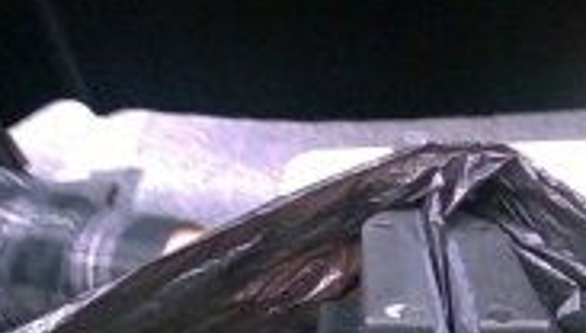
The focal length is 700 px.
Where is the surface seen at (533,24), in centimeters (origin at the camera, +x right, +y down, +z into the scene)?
(40.8, -24.1, 116.1)

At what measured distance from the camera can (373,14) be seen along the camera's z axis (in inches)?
48.02

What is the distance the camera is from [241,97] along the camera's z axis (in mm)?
1412

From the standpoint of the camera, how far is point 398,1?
118.9cm

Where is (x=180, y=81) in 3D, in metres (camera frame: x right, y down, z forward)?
(-0.216, -0.166, 1.415)

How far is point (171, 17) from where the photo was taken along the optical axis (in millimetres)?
1318

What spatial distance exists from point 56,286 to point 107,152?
4.422 feet

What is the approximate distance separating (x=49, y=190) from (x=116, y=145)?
4.318ft

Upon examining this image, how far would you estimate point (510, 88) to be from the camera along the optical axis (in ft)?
4.118

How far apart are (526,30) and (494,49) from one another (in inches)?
2.55

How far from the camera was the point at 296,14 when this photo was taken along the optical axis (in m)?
1.254

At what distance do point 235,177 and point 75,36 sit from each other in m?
0.435

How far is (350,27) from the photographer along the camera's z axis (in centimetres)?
124.6

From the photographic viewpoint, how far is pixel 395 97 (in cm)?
132.9

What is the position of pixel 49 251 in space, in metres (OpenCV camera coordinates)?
(-0.133, 0.048, 0.396)

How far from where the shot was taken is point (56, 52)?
142.6 cm

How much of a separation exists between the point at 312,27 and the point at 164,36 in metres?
0.287
